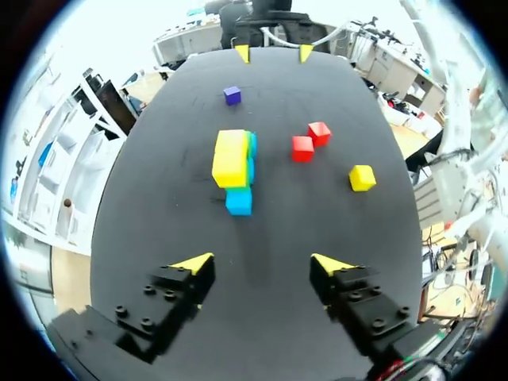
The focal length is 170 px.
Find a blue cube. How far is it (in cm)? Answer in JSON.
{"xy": [239, 198], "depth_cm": 21.3}
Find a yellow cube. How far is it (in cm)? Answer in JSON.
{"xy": [230, 163], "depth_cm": 16.5}
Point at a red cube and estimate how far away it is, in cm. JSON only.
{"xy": [302, 143], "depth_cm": 24.6}
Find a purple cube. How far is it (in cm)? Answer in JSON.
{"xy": [232, 93], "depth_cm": 30.6}
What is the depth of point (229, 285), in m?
0.198
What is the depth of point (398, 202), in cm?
23.5
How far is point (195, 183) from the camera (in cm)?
25.8
